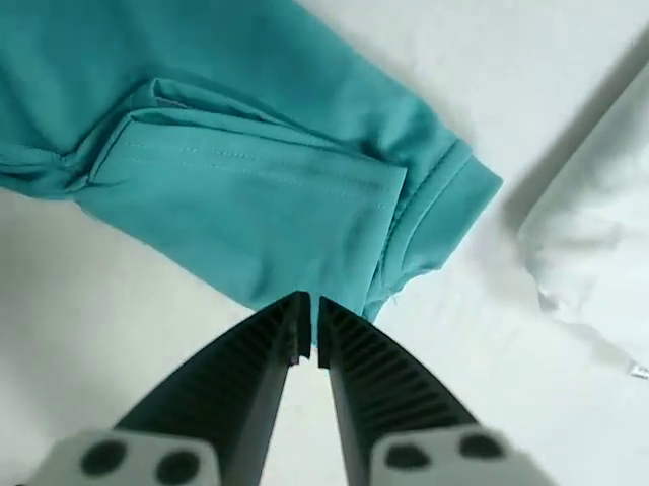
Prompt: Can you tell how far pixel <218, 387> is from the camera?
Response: That's 92 millimeters.

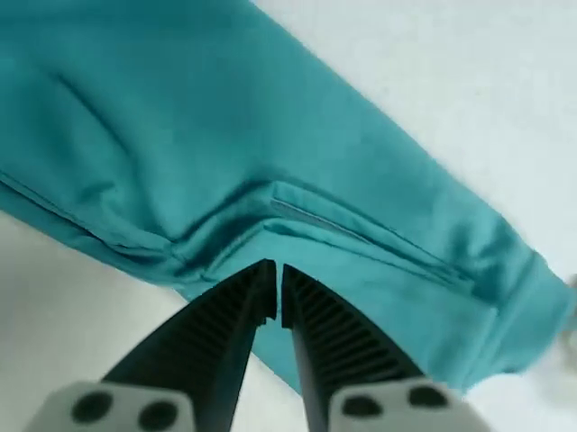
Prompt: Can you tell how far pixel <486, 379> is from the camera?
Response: That's 205 millimeters.

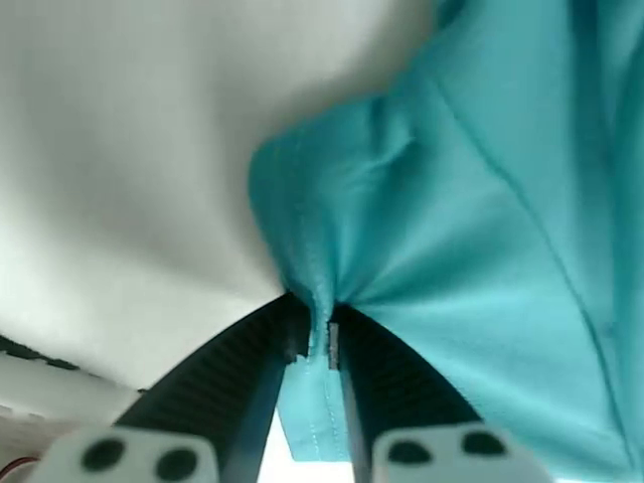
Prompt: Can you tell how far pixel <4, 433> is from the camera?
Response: That's 146 millimeters.

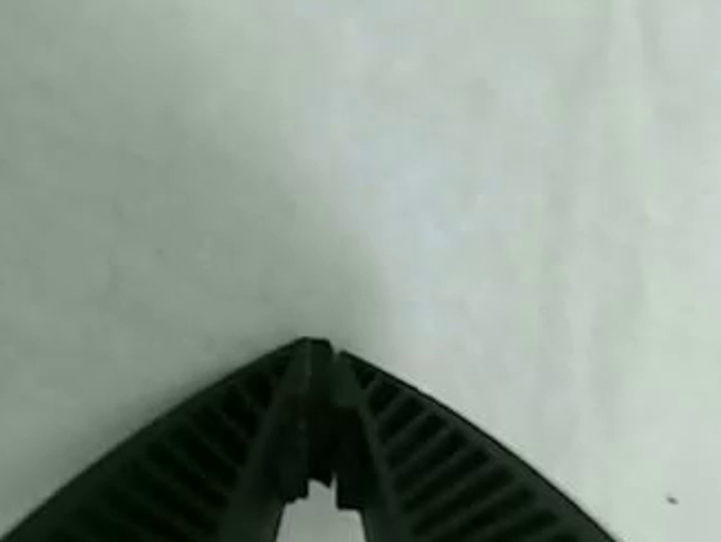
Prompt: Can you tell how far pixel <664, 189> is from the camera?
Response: That's 113 millimeters.

